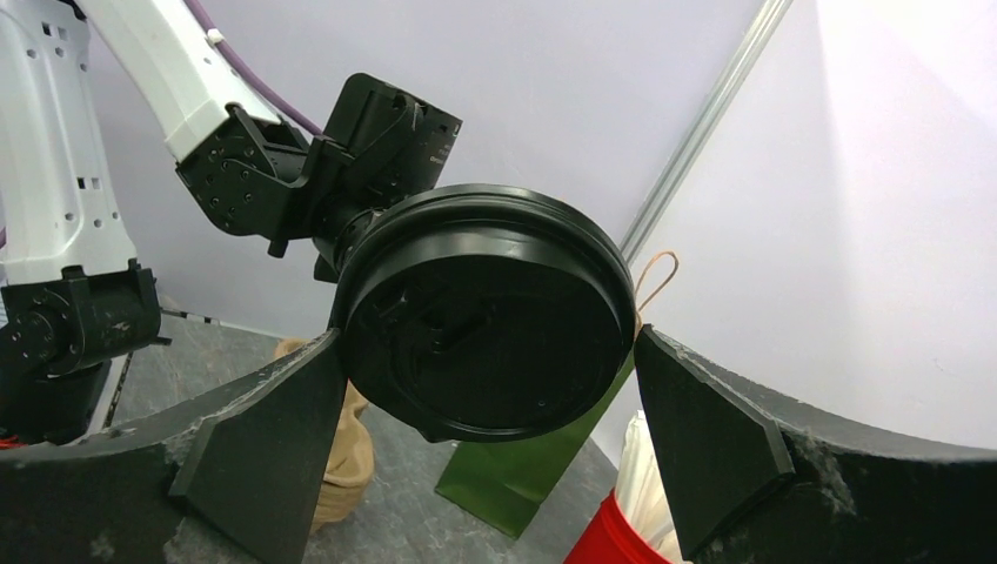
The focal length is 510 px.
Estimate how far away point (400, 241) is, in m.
0.13
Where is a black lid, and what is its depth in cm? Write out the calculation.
Pixel: (482, 310)
Edges: (333, 312), (634, 312)
Apparent size = 634 - 333 = 301 px
Real size ≈ 8.3 cm
Distance = focal length · real size / apparent size = 510 · 8.3 / 301 = 14.1 cm
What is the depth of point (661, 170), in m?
0.96
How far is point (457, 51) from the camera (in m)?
0.71
